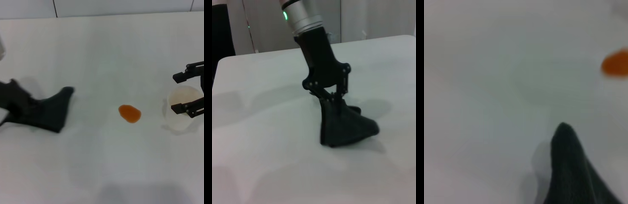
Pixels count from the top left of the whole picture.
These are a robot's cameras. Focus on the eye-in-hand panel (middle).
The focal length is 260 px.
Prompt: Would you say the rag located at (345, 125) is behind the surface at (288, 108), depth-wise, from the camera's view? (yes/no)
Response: no

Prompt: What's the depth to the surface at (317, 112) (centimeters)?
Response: 51.2 centimeters

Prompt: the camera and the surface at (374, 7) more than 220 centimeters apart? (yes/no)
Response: no

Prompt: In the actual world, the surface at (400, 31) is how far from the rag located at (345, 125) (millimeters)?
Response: 887 millimeters

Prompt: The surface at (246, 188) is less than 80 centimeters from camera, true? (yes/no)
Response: yes

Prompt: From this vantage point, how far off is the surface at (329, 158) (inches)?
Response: 16.4 inches

